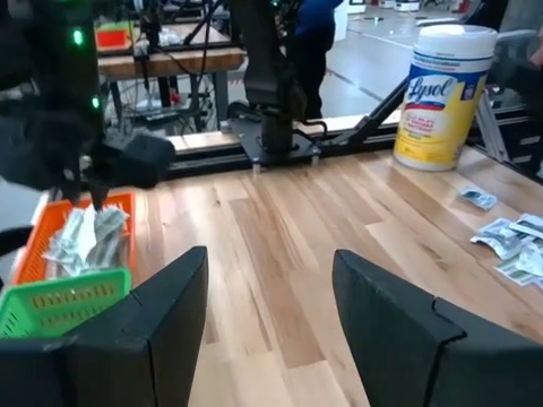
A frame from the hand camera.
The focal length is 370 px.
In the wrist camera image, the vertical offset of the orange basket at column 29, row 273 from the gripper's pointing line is 0.132 m down.
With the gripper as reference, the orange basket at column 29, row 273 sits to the left.
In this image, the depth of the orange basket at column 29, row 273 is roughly 0.366 m.
